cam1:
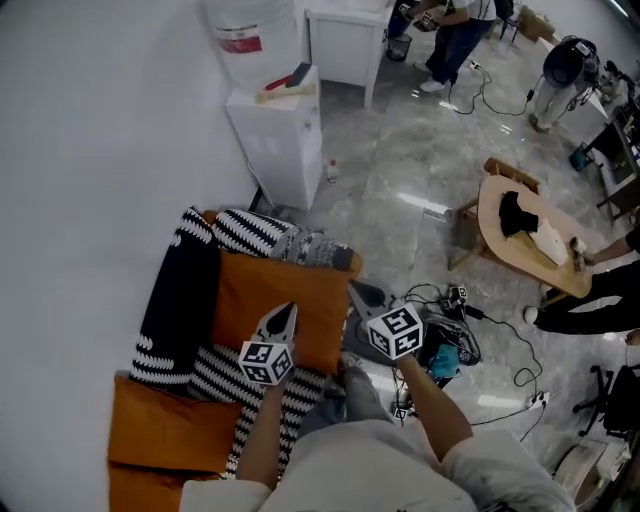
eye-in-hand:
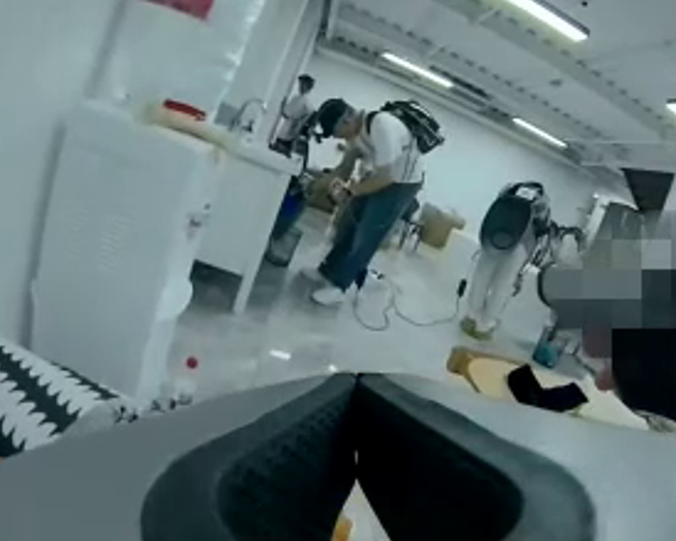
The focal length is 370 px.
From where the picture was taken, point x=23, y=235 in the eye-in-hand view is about 0.64 m away.
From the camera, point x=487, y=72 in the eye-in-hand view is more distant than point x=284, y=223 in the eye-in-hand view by 1.20 m.
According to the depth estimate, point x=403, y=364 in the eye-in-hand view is 2.03 m from the camera.
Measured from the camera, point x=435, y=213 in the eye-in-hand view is 4.25 m away.
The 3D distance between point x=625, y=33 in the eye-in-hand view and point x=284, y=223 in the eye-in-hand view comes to 3.26 m.
